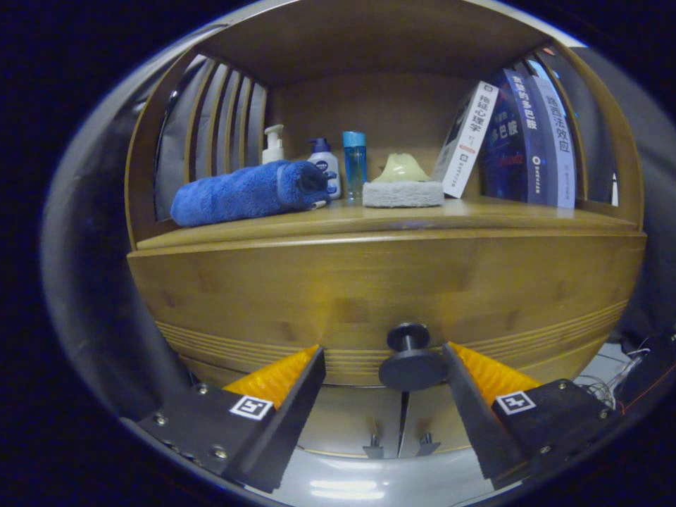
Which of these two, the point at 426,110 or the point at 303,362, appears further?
the point at 426,110

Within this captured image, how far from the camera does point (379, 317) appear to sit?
129mm

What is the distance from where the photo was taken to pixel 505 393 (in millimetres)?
61

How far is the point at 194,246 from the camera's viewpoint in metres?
0.150

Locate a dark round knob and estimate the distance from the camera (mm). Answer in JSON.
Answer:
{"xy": [410, 359], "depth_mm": 100}

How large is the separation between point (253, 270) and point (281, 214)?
100 millimetres

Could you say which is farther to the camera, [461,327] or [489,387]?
[461,327]

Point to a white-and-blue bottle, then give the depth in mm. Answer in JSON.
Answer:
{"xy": [325, 163], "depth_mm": 391}

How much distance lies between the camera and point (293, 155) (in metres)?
0.467

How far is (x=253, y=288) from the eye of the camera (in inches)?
5.46

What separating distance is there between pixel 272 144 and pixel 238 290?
1.217 feet

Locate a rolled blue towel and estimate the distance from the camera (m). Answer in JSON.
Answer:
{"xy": [245, 191], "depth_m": 0.198}

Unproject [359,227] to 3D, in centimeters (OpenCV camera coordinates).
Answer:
(1.2, -1.7, 13.2)

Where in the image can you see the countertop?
[526,210]

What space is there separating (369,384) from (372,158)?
45.5cm

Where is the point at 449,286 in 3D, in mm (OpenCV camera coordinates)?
(61, 21, 116)

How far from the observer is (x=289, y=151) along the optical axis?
1.528 ft

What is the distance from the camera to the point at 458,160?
0.872 feet

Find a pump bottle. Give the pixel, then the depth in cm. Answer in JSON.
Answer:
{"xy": [273, 144], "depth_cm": 39.0}

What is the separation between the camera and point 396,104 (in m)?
0.392

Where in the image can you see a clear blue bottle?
(354, 160)

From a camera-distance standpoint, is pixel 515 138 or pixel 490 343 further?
pixel 515 138

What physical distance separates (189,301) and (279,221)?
4.26 inches
